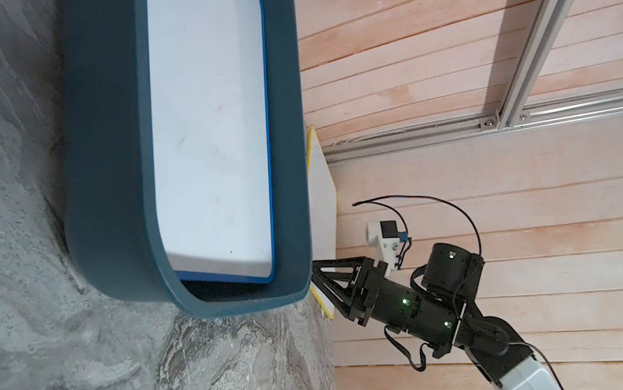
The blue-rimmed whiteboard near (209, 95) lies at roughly 315 millimeters from the camera.
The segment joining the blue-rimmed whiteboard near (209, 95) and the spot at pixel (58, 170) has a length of 144 millimeters.
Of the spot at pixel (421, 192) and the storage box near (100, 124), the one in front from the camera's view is the storage box near (100, 124).
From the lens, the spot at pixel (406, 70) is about 655 millimeters away.
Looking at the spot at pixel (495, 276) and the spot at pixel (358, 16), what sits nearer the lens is the spot at pixel (358, 16).
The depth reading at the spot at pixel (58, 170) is 196 millimeters.
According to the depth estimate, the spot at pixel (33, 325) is 168 millimeters from the camera.
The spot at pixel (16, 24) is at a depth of 189 millimeters.
